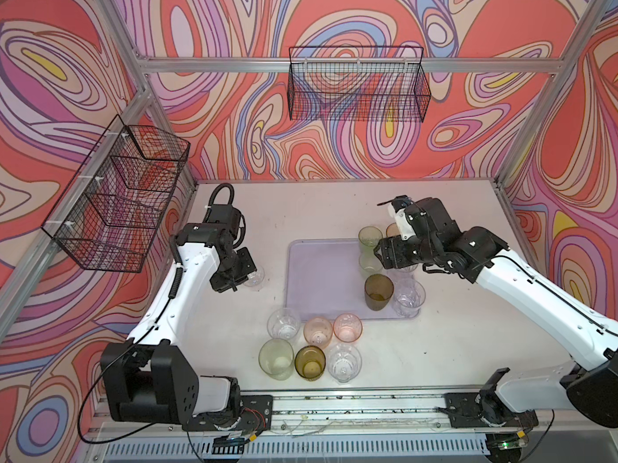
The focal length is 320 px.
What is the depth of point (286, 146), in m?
1.16
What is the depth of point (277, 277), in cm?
97.4
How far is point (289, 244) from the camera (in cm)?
104.7
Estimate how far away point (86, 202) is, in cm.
69.0
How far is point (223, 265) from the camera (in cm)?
64.6
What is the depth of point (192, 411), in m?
0.46
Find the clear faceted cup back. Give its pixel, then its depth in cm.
(410, 297), 92.0 cm
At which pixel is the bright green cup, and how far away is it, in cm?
(370, 235), 98.0 cm
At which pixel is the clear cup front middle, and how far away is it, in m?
(345, 361), 0.824 m
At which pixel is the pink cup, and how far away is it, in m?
(347, 327), 0.870 m
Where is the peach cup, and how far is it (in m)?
(318, 331), 0.862 m
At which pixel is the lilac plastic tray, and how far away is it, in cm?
(323, 277), 96.3 cm
